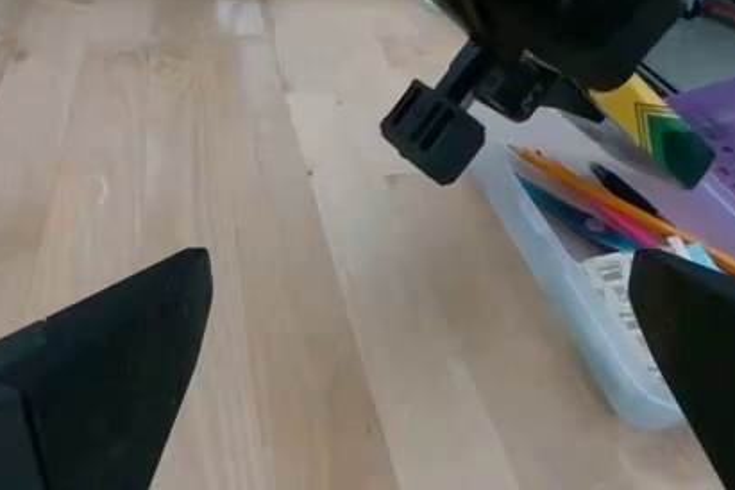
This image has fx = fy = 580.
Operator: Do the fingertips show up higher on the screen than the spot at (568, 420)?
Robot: Yes
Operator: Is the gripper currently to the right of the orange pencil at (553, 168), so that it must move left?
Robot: No
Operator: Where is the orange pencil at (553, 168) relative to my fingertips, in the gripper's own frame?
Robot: Right: 10.9 cm, down: 7.2 cm, forward: 24.9 cm
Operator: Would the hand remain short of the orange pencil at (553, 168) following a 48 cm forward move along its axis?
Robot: No
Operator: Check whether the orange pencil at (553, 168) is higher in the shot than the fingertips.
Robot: Yes
